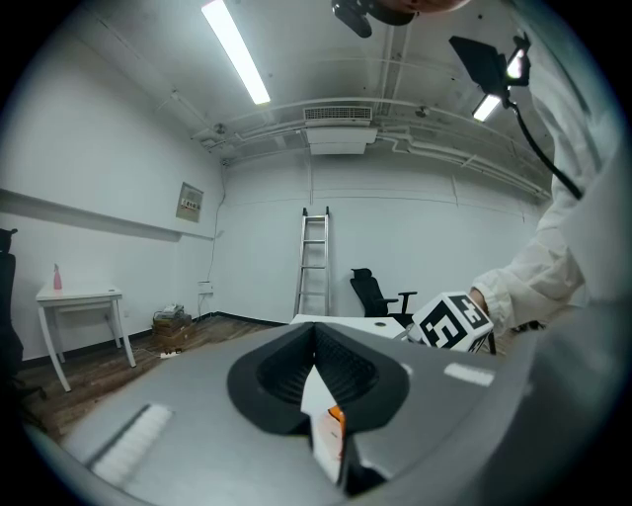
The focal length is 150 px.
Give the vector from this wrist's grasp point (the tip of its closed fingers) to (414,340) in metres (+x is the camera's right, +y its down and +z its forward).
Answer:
(0.134, 0.066, 0.051)

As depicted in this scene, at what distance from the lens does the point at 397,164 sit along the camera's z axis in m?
1.93

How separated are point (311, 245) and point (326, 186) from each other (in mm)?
911

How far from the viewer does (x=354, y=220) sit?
198.6cm

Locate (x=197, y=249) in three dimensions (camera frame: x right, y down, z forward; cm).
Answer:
(-171.4, -5.0, 193.9)

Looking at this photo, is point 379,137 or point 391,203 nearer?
point 379,137

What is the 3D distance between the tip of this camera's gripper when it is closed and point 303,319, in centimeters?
73.3

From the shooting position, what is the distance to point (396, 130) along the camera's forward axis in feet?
4.90

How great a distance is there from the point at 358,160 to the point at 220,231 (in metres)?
2.51

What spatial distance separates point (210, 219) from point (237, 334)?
70.80 inches

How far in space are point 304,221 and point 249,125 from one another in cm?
166.0

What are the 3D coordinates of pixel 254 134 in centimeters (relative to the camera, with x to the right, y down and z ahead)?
(-81.6, -172.7, 176.3)

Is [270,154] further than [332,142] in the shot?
Yes

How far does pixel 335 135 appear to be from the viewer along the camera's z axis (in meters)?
1.60

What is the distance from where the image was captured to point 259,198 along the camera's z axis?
220.9cm

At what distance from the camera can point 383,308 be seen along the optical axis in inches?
63.39

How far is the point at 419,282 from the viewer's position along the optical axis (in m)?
1.78

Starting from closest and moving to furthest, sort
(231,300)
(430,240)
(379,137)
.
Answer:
(379,137)
(430,240)
(231,300)

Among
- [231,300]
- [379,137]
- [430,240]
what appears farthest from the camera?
[231,300]

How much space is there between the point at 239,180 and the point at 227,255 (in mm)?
1307

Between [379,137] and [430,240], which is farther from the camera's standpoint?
[430,240]

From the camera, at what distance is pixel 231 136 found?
171.3 cm

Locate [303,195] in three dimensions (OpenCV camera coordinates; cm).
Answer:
(-9.7, -85.3, 211.0)

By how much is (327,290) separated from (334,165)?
6.012 feet

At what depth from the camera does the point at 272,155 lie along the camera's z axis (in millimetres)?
2222

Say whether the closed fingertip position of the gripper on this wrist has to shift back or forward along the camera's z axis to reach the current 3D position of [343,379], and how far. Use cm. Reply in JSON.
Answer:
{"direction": "back", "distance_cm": 3.8}

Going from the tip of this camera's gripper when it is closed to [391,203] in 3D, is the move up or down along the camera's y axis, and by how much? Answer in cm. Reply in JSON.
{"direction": "up", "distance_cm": 76.9}
